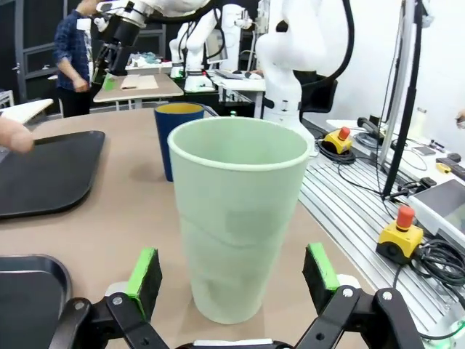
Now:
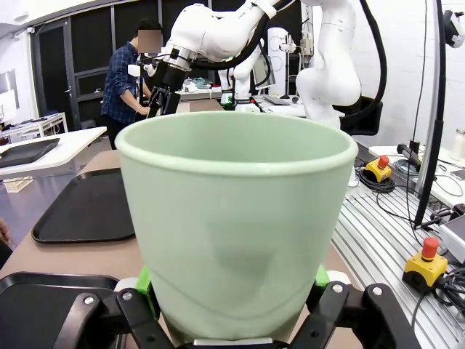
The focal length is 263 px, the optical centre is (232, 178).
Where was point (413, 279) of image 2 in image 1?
[388, 250]
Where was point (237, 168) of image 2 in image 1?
moved
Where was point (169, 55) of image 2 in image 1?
[123, 8]
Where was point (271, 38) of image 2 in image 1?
[226, 14]
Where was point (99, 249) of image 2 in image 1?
[35, 223]
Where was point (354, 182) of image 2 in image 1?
[314, 152]
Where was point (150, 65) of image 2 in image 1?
[102, 19]
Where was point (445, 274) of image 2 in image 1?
[420, 245]
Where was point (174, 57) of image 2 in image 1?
[128, 11]
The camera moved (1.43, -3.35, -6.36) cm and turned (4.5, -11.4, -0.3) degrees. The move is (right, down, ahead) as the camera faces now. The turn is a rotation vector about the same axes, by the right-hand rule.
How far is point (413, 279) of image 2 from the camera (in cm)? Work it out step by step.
Match in image 1: (388, 250)
Lens distortion: too large to triangulate
Estimated depth ≈ 43.5 cm
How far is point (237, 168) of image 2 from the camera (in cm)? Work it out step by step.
Match in image 1: it moved, so can't triangulate
Estimated depth ≈ 5.6 cm
